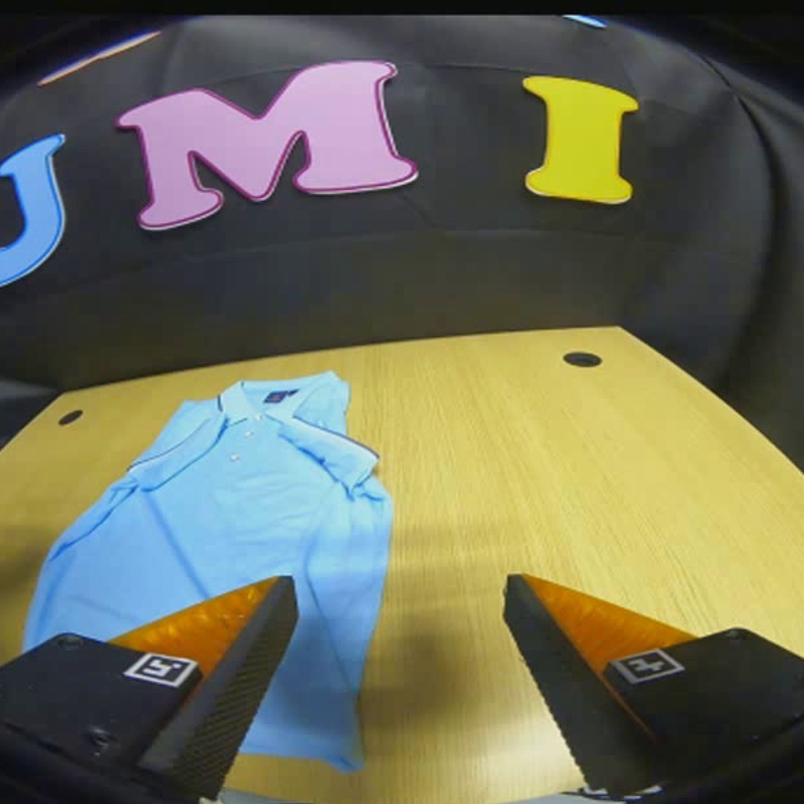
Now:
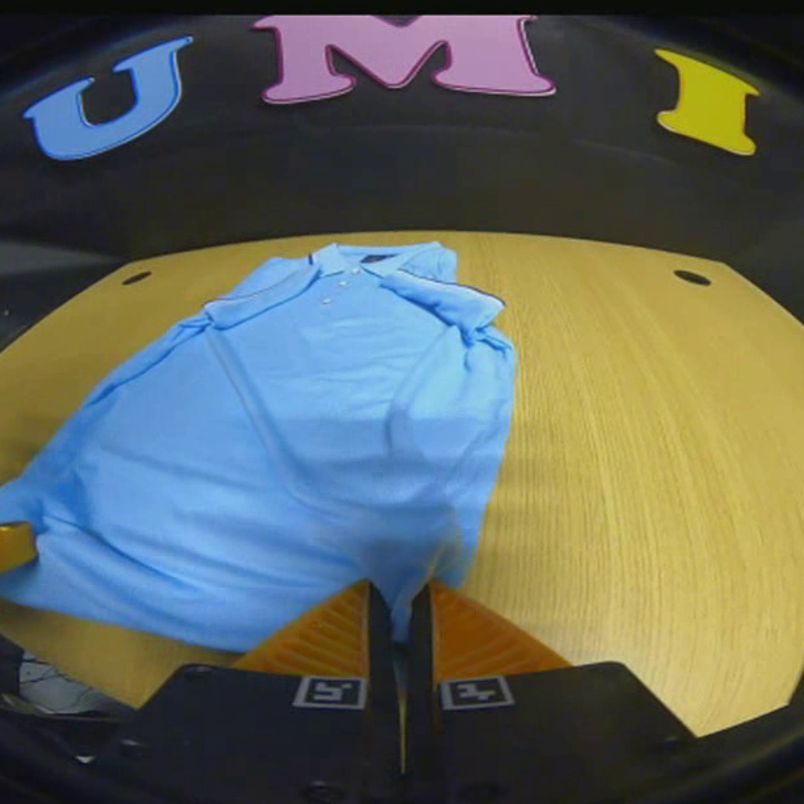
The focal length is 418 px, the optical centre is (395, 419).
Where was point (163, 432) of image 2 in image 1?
[115, 599]
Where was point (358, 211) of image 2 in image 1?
[258, 341]
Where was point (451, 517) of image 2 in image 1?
[344, 674]
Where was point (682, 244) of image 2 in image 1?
[572, 317]
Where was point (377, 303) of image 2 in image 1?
[276, 458]
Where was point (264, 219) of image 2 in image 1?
[174, 354]
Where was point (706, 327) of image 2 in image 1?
[590, 420]
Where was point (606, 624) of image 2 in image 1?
[473, 732]
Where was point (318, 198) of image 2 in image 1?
[219, 332]
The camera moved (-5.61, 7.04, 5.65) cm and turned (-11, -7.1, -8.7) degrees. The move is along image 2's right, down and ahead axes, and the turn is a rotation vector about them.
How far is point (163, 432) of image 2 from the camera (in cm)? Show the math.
Match in image 1: (115, 599)
Lens distortion: too large to triangulate
Depth ~ 26.0 cm
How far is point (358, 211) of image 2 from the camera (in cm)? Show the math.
Match in image 1: (258, 341)
Lens distortion: too large to triangulate
Depth ~ 58.8 cm
